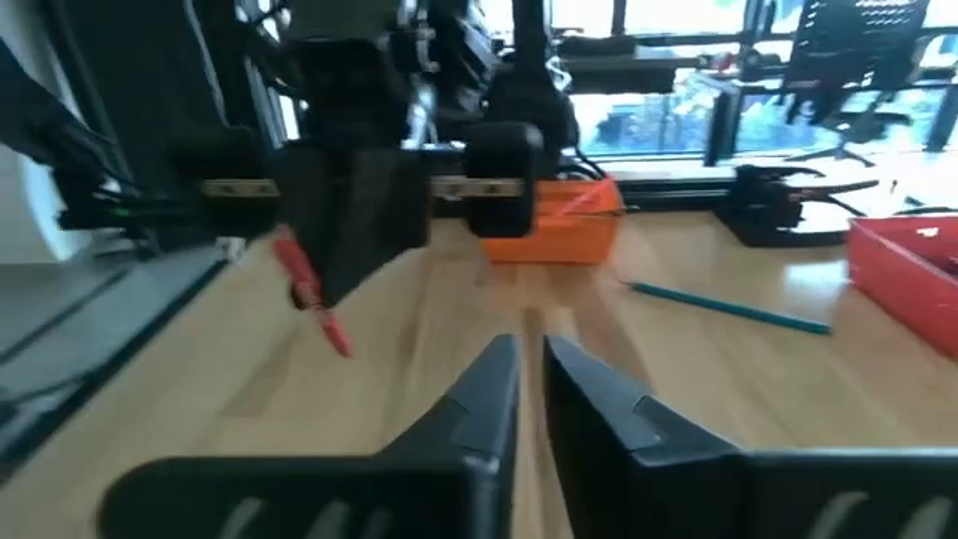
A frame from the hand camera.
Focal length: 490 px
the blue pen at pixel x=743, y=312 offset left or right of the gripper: Right: 20.7 centimeters.
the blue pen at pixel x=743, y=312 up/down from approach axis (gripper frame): Down: 12.4 centimeters.
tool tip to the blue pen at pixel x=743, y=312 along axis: 28.0 centimeters.
